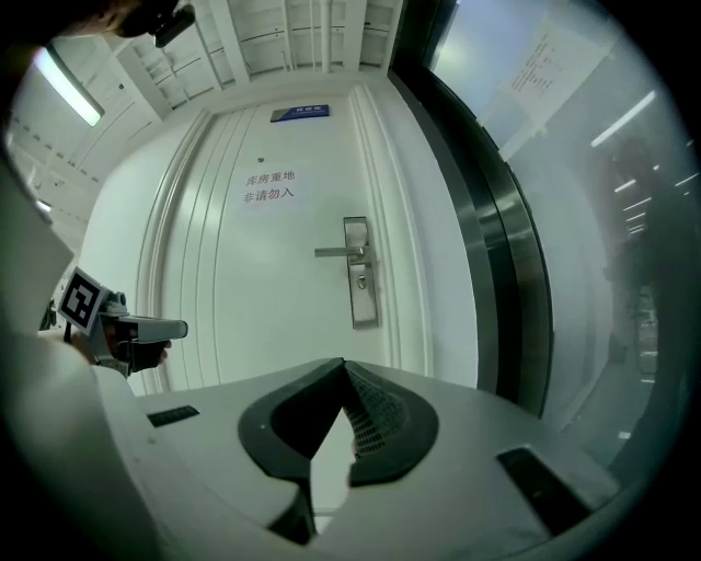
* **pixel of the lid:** not found
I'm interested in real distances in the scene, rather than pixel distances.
* **the point at (321, 207) to the point at (289, 226) straight line:** 120mm
* **lock plate (x, y):** (362, 306)
